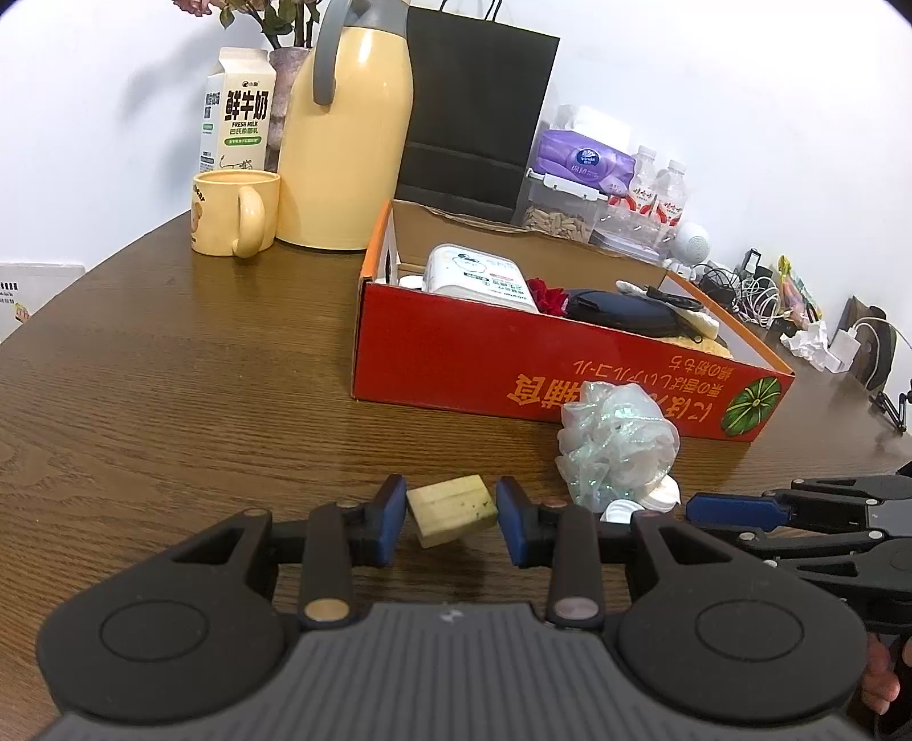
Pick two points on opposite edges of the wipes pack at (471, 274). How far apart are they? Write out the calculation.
Real size ~ 6.0 cm
Edges: (426, 266), (526, 285)
Size in pixels = sqrt((526 - 426)**2 + (285 - 266)**2) = 102 px
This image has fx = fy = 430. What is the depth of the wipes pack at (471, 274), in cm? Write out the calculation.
Depth = focal length * real size / size in pixels = 430 * 6.0 / 102 = 25.3 cm
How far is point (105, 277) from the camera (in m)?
0.289
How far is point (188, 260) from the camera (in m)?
0.349
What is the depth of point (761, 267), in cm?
68.9
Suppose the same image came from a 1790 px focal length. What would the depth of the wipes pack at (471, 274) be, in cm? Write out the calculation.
Depth = focal length * real size / size in pixels = 1790 * 6.0 / 102 = 105.3 cm
